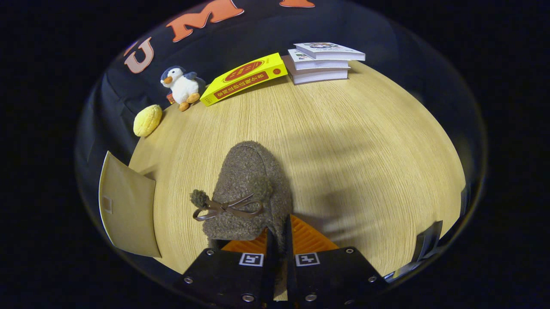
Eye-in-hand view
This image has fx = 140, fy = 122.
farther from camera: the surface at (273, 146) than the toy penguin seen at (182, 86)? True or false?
false
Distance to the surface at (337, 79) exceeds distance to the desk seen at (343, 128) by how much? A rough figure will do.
approx. 84 millimeters
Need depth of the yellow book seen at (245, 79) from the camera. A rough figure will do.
approx. 302 millimeters
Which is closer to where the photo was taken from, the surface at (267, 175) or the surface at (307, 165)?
the surface at (267, 175)
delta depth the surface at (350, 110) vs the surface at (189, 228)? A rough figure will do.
approx. 50 millimeters
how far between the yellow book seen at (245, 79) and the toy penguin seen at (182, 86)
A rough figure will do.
approx. 278 millimeters
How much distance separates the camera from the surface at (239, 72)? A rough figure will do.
approx. 336 millimeters
